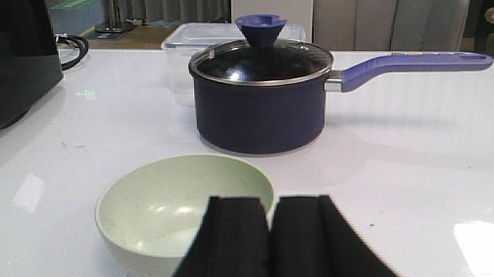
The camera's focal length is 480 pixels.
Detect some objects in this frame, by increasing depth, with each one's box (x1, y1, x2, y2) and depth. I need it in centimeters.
- dark blue saucepan: [189, 15, 493, 154]; 50.6 cm
- clear plastic container: [161, 23, 306, 106]; 70.2 cm

